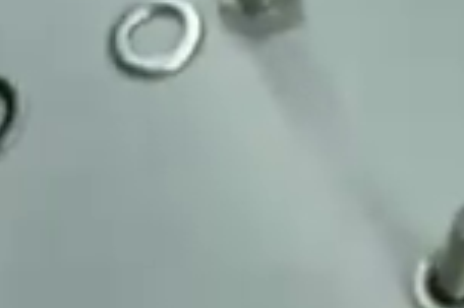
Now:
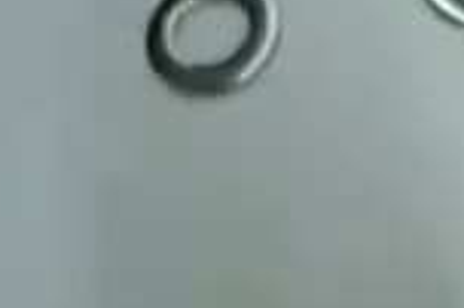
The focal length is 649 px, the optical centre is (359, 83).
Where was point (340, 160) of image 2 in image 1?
[70, 185]
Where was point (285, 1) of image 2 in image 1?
[28, 84]
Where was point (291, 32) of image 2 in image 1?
[34, 106]
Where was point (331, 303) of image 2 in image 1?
[74, 281]
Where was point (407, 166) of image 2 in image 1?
[113, 180]
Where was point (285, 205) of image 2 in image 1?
[39, 223]
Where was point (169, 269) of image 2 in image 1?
out of view
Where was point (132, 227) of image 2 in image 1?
out of view
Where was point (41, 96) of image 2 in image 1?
out of view
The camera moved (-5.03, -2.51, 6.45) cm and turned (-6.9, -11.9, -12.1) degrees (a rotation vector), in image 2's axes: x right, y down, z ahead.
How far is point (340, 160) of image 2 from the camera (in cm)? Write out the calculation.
Match in image 1: (70, 185)
Lens distortion: too large to triangulate
Depth ≈ 14.9 cm
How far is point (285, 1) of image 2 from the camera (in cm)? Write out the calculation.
Match in image 1: (28, 84)
Lens distortion: too large to triangulate
Depth ≈ 17.1 cm
